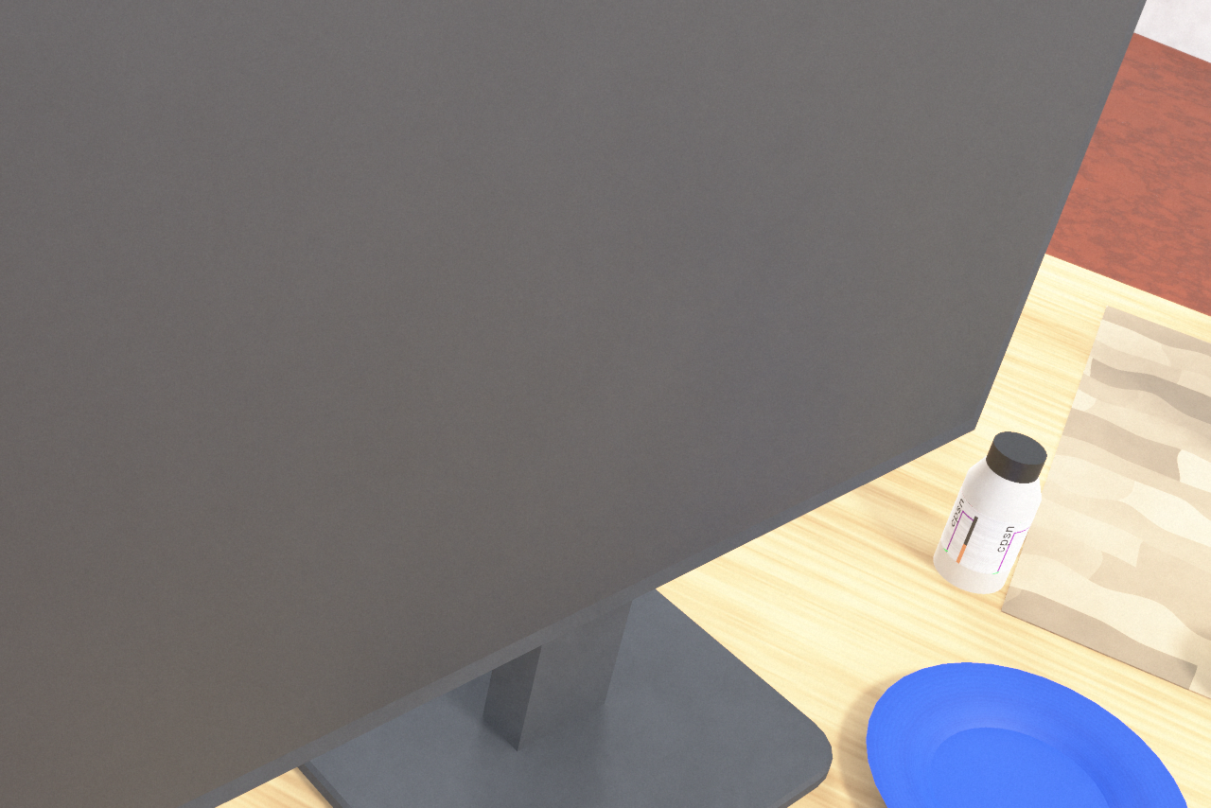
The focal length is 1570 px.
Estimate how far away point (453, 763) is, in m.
0.694
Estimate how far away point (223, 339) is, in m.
0.433
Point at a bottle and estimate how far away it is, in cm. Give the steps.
Position in the image: (991, 515)
Opposite edges: (960, 587), (1026, 435)
Span in pixels = sqrt((1026 - 960)^2 + (587 - 435)^2) = 166 px
True span ≈ 9.4 cm
Depth = focal length * true span / span in pixels = 1570 * 9.4 / 166 = 88.9 cm
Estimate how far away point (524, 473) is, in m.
0.572
